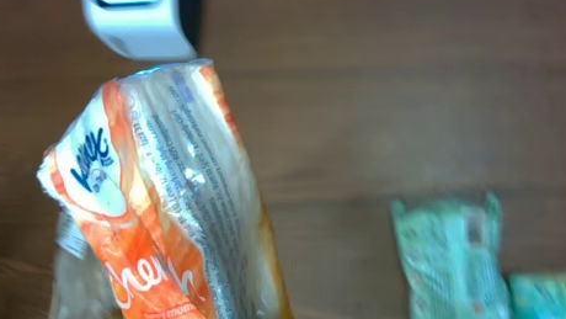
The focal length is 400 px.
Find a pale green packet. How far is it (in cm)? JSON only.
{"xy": [448, 230], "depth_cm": 30.1}
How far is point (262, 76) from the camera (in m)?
0.370
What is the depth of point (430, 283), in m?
0.301
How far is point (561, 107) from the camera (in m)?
0.298
